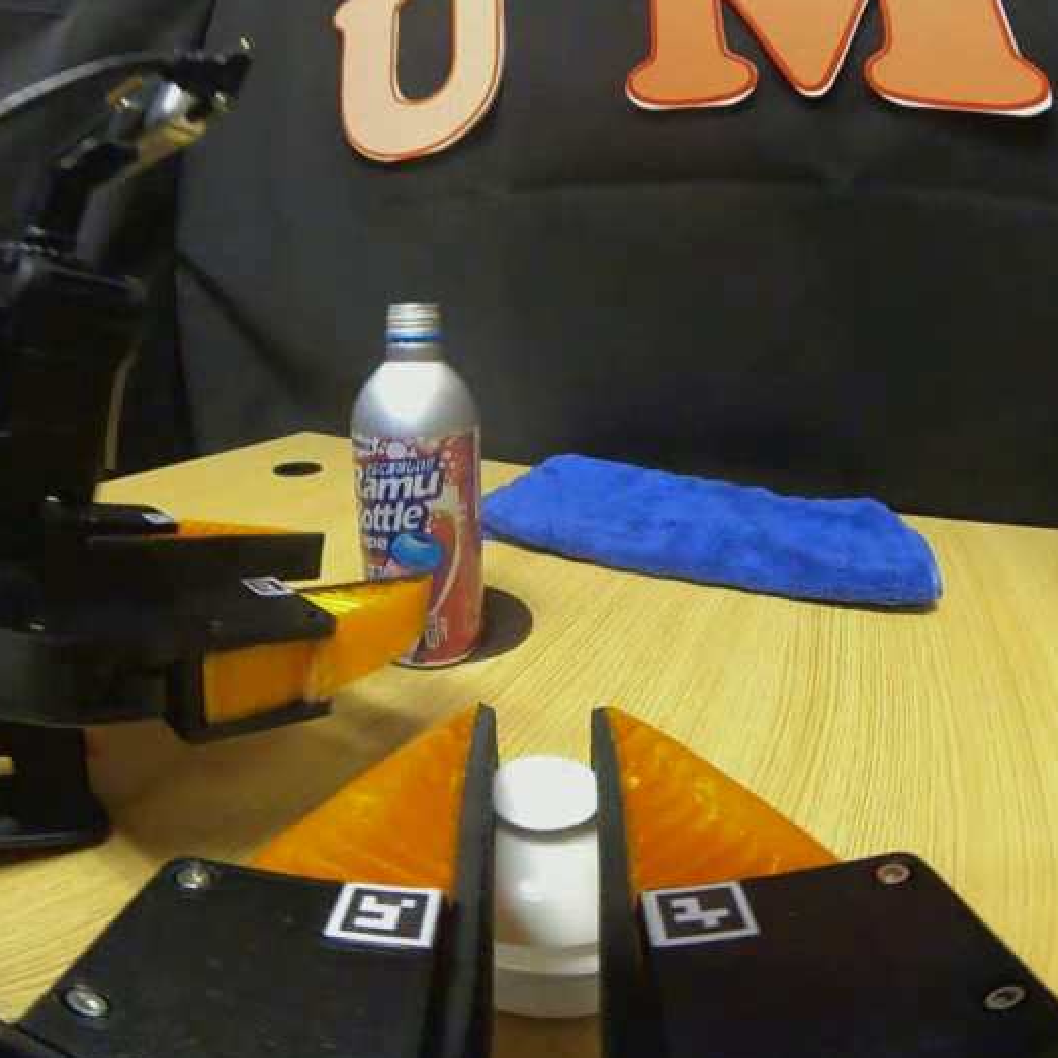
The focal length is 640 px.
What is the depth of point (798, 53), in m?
0.412
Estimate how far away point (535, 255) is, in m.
0.619
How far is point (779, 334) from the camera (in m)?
0.512
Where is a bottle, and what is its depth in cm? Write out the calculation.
Position in the image: (417, 512)
Opposite edges: (357, 488), (480, 481)
Size in pixels = √((480 − 357)² + (488 − 481)²) = 123 px
Actual size ≈ 5.9 cm
Depth = focal length × actual size / size in pixels = 640 × 5.9 / 123 = 30.7 cm
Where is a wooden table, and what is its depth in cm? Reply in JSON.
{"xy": [1016, 743], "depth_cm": 20.8}
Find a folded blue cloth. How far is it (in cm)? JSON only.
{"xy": [713, 531], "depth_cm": 46.8}
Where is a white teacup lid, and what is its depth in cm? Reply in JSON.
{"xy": [545, 802], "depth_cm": 10.8}
